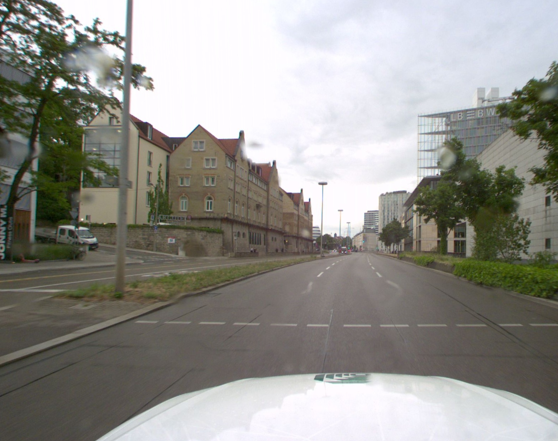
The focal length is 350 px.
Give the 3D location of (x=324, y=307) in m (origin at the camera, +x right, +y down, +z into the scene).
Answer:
(1.16, 2.12, 8.37)

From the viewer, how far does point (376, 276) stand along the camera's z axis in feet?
52.1

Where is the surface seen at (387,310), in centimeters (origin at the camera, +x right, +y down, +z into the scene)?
(254, 207, 770)

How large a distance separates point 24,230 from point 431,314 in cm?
3747

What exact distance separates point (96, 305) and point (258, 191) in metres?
65.7

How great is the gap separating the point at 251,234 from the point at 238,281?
54866 mm

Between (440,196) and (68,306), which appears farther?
(440,196)

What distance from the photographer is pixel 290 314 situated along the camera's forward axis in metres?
7.48

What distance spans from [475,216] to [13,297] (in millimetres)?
22659

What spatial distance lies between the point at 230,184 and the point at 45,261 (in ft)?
115

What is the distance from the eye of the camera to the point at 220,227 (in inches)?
2252

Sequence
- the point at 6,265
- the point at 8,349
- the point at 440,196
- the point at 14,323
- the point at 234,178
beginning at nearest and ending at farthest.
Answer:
the point at 8,349 → the point at 14,323 → the point at 6,265 → the point at 440,196 → the point at 234,178

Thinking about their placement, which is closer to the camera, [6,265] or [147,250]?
[6,265]

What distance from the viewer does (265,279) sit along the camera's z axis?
616 inches

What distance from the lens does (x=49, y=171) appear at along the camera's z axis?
216ft

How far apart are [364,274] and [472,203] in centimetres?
984

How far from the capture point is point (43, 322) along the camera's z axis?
7.16m

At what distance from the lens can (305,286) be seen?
12.6 metres

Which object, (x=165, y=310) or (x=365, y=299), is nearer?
(x=165, y=310)

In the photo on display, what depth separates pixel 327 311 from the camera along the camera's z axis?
772cm

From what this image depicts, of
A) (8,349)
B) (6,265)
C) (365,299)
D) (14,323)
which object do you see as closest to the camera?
(8,349)

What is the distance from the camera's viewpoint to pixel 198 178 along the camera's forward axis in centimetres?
5921

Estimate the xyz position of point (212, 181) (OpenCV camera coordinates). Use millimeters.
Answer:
(-10097, -6048, 59387)
